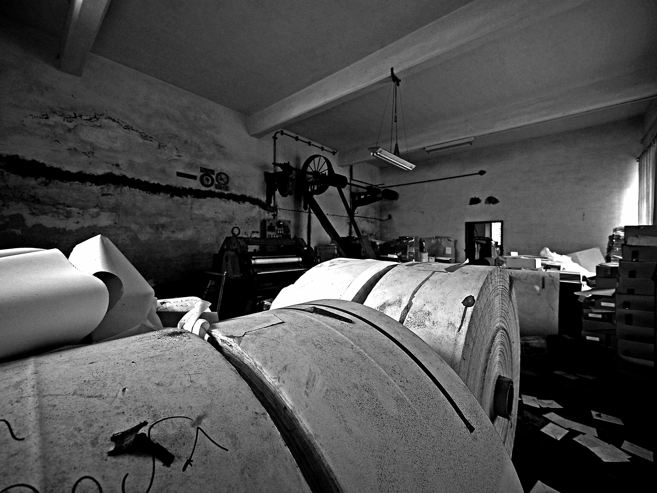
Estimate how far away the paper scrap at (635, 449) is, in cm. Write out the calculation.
Endpoints: (622, 444), (653, 457)
Actual size ≈ 20.9 cm
Size in pixels = sqrt((653 - 622)^2 + (457 - 444)^2) = 34 px
Focal length ≈ 270 px
Distance = focal length * actual size / size in pixels = 270 * 20.9 / 34 = 166.0 cm
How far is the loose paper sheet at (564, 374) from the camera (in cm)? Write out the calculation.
Endpoints: (554, 371), (578, 378)
Actual size ≈ 23.7 cm
Size in pixels = sqrt((578 - 554)^2 + (378 - 371)^2) = 25 px
Distance = focal length * actual size / size in pixels = 270 * 23.7 / 25 = 256.0 cm
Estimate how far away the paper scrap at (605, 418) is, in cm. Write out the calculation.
Endpoints: (591, 414), (623, 423)
Actual size ≈ 23.7 cm
Size in pixels = sqrt((623 - 591)^2 + (423 - 414)^2) = 33 px
Distance = focal length * actual size / size in pixels = 270 * 23.7 / 33 = 193.9 cm
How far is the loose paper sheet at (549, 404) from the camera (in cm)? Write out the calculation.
Endpoints: (536, 399), (562, 407)
Actual size ≈ 22.0 cm
Size in pixels = sqrt((562 - 536)^2 + (407 - 399)^2) = 27 px
Distance = focal length * actual size / size in pixels = 270 * 22.0 / 27 = 220.0 cm
